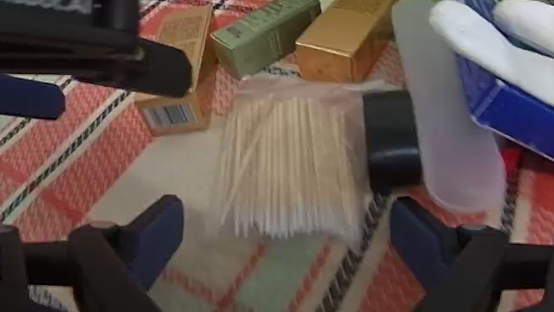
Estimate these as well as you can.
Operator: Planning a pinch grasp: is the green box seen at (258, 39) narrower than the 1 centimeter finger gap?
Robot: no
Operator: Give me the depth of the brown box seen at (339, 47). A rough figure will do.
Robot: 21 centimeters
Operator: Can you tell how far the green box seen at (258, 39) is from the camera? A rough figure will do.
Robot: 24 centimeters
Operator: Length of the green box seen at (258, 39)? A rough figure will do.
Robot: 6 centimeters
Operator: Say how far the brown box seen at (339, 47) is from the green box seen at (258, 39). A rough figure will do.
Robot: 5 centimeters
